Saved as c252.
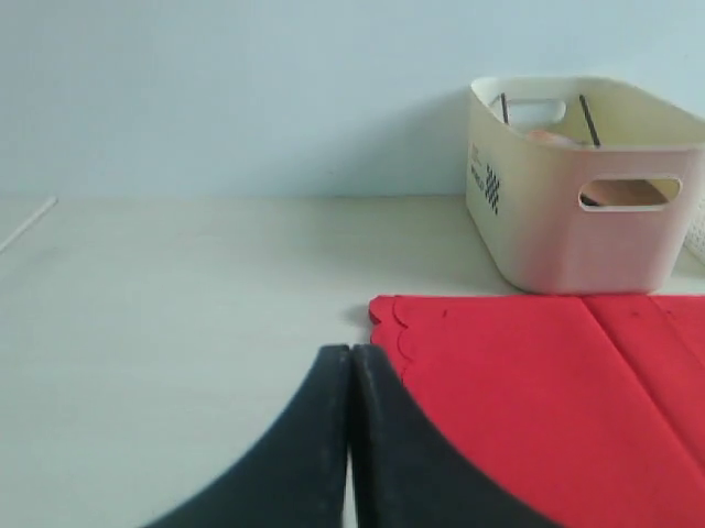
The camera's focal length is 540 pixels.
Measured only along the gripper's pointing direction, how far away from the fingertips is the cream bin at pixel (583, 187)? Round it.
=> 12 inches
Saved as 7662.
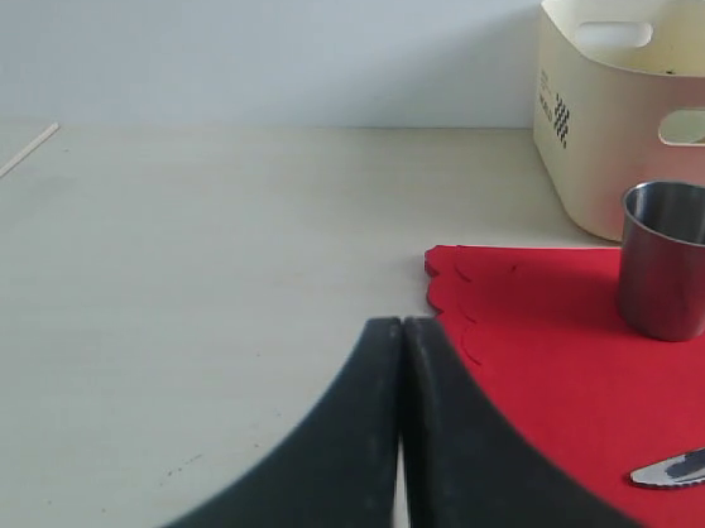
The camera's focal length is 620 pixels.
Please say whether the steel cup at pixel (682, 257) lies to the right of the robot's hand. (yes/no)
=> Yes
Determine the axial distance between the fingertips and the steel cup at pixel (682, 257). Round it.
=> 8 inches
